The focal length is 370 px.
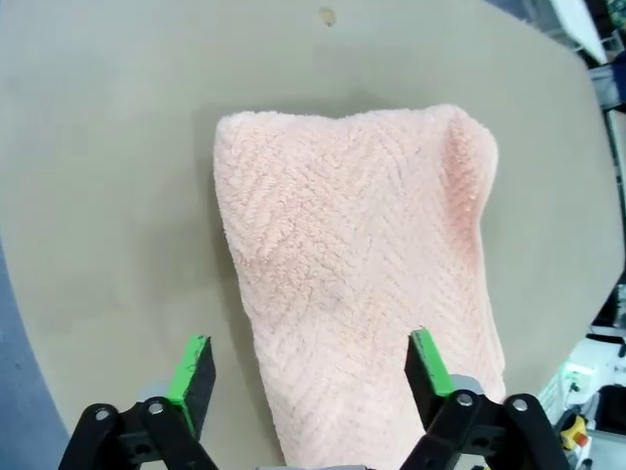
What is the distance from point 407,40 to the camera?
12.62 inches

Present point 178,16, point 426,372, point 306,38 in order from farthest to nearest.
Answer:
point 306,38 > point 178,16 > point 426,372

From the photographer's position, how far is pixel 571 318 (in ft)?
1.66

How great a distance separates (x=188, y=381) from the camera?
112mm

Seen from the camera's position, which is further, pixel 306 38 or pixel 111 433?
pixel 306 38

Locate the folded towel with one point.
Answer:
[365,280]

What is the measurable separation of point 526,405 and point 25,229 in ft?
0.80

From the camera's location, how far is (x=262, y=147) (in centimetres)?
18.9

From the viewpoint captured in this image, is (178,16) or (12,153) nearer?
(12,153)

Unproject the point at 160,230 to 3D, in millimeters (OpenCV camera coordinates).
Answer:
(-90, -3, 202)

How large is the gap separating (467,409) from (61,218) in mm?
212

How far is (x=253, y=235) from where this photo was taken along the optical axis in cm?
19.0

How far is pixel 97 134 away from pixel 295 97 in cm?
13.9

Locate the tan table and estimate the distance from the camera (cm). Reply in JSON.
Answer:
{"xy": [113, 196], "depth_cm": 18.8}

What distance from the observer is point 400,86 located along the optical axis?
1.014 ft

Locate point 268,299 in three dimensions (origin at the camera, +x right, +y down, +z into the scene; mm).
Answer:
(-25, 35, 198)

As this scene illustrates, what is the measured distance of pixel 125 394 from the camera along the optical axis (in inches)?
7.25

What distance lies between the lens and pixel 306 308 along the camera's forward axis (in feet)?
0.68

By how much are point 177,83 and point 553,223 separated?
1.722 feet
